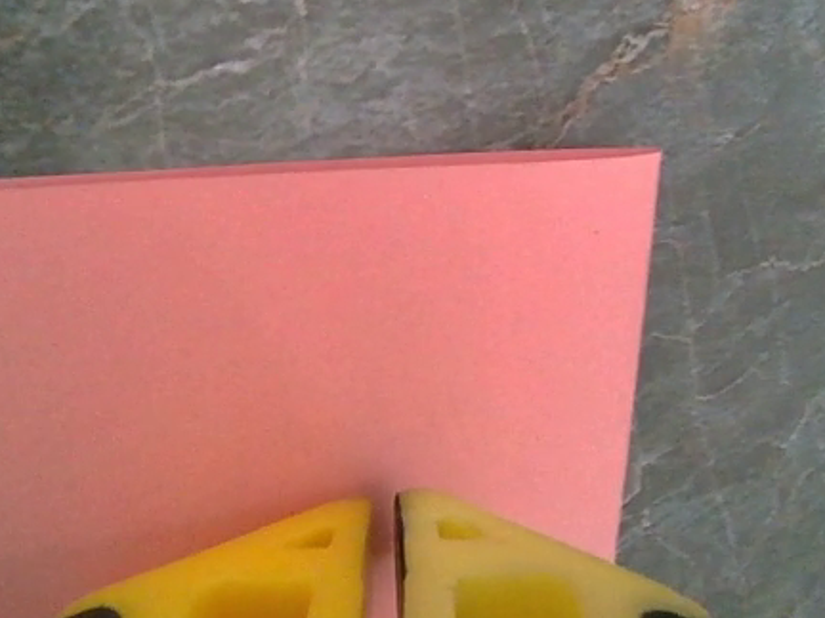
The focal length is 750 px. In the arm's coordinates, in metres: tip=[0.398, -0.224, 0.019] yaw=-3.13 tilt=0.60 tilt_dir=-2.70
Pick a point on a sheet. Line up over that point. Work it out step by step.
Sheet: at (216, 348)
Going straight down, the gripper lands at: (370, 516)
Offset right in the picture ≈ -0.020 m
Offset up in the picture ≈ 0.028 m
Picture right, in the arm's axes = (cos(yaw), sin(yaw)) = (cos(-3.13), sin(-3.13)) = (-1.000, -0.012)
Picture up, in the arm's axes = (-sin(yaw), cos(yaw)) = (0.012, -1.000)
Move = offset right × picture right + offset up × picture up = -0.020 × (-1.000, -0.012) + 0.028 × (0.012, -1.000) = (0.020, -0.028) m
New position = tip + move = (0.398, -0.224) + (0.020, -0.028) = (0.418, -0.252) m
Length of the move = √(0.020² + (-0.028)²) = 0.034 m
Already lined up (within 0.02 m)? 0.034 ≥ 0.02, so no
